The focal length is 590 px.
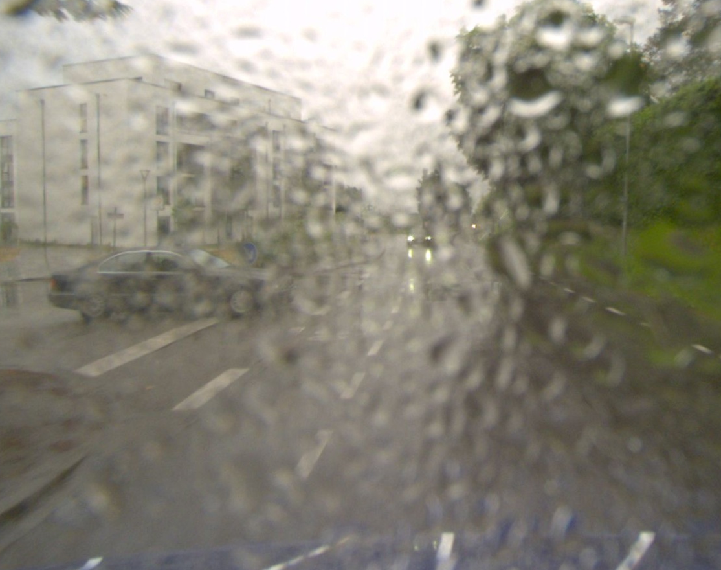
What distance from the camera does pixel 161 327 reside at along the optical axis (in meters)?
12.0

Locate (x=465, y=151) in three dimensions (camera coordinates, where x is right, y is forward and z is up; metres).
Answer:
(6.52, 34.45, 8.06)

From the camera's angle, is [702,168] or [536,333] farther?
[702,168]

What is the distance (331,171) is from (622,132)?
181ft

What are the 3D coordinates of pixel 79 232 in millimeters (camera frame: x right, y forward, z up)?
(-22520, 52764, 4506)

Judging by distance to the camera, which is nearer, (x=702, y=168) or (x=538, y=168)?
(x=702, y=168)

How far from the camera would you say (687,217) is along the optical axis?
16.7m

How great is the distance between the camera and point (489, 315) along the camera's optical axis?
38.1ft

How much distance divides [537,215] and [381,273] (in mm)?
15673

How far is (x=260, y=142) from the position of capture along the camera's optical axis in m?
62.9

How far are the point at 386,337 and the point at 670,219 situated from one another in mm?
12896

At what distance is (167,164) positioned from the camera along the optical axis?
171 ft

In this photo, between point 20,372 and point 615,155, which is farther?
point 615,155

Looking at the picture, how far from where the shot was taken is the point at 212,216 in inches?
2242

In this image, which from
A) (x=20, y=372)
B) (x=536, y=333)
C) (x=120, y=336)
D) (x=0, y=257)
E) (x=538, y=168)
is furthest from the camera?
(x=0, y=257)

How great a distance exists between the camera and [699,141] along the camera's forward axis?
15.4 metres

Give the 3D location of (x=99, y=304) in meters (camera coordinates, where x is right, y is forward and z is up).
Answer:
(-4.79, 12.19, -0.30)

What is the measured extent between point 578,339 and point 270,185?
5738 cm

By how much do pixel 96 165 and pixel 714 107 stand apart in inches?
1880

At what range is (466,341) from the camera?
28.7 ft

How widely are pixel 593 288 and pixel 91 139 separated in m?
46.5

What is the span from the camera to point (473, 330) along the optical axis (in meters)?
10.1

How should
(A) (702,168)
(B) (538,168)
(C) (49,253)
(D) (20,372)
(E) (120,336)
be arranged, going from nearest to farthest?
(D) (20,372) → (E) (120,336) → (A) (702,168) → (B) (538,168) → (C) (49,253)
